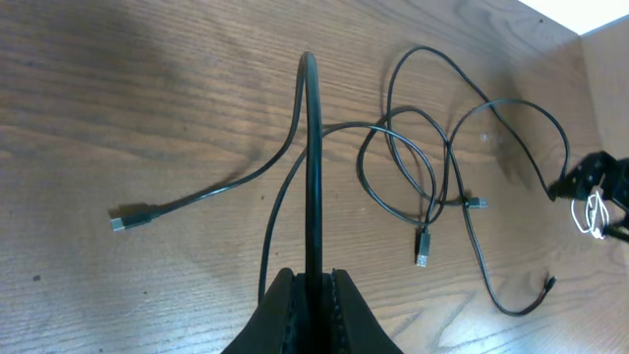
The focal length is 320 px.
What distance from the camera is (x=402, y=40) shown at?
0.439 m

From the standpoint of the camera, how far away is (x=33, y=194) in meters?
0.209

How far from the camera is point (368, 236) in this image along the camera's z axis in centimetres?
35.5

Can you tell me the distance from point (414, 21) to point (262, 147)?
0.319 metres

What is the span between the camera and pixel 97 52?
24.1cm

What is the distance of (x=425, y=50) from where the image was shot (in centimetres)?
46.3

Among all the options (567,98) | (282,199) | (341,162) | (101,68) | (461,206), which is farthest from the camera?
(567,98)

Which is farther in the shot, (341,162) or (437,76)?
(437,76)

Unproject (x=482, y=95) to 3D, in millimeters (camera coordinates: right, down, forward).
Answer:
(276, -136, 528)

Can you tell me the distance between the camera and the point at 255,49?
31.4 cm

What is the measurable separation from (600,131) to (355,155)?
0.801m

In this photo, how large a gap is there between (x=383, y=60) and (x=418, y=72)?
0.214 ft

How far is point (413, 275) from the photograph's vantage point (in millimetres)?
383

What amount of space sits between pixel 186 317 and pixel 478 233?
1.321 feet

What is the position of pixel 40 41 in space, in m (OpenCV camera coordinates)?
(-0.195, -0.096, 0.224)

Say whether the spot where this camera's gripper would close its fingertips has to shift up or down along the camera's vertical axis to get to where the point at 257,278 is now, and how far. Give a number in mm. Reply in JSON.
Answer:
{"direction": "down", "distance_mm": 56}

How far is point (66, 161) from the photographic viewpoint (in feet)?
0.724

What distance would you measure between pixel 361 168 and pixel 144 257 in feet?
0.749

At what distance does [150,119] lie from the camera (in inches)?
10.00

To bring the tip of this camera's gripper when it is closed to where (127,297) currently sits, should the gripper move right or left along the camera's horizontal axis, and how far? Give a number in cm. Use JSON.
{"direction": "left", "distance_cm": 13.5}

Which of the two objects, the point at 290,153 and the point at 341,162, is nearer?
the point at 290,153

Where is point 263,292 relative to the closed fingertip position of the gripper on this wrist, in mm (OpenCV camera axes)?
(-45, 68, 186)

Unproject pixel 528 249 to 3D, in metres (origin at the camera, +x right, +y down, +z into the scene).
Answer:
(0.357, 0.121, 0.533)

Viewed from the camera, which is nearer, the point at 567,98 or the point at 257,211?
the point at 257,211

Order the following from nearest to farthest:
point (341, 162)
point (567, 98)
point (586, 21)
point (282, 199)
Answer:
point (282, 199) → point (341, 162) → point (567, 98) → point (586, 21)

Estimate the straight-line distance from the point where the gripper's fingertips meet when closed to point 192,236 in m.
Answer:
0.191

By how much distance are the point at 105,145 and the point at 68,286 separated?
0.101 meters
